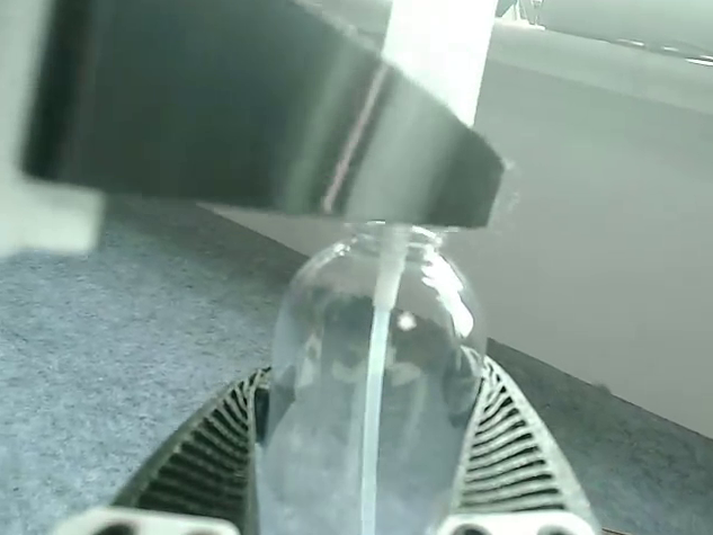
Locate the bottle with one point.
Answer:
(374, 369)

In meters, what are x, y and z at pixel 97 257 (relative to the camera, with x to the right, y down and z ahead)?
(-0.237, -0.009, 0.474)

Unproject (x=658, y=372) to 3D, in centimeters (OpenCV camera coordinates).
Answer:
(25.3, 8.8, 42.0)

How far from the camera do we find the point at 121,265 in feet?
1.541

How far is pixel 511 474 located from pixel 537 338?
411 millimetres

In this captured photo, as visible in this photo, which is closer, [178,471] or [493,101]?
[178,471]

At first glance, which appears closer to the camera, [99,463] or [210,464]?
[210,464]

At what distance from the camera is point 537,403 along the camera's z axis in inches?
15.86

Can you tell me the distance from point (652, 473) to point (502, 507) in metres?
0.351

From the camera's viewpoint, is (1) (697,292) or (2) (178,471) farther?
(1) (697,292)

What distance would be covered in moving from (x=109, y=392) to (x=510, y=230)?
1.122 ft

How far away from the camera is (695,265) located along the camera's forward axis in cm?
38.9

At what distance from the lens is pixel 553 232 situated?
1.440 ft

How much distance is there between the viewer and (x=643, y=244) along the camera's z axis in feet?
1.329

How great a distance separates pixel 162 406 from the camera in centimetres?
31.4

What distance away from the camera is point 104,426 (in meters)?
0.290

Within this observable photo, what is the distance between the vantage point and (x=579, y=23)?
364mm
